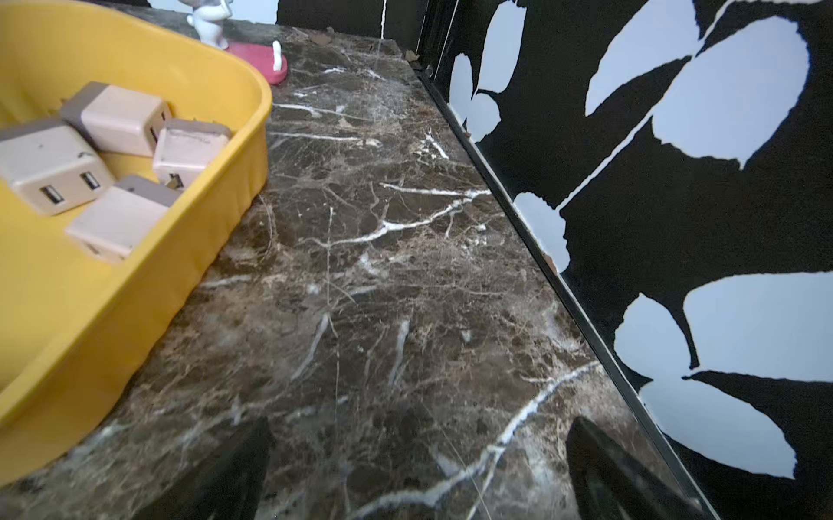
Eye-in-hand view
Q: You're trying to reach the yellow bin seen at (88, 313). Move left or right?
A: left
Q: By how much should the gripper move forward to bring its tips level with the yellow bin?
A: 2.0 cm
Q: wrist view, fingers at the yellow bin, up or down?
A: up
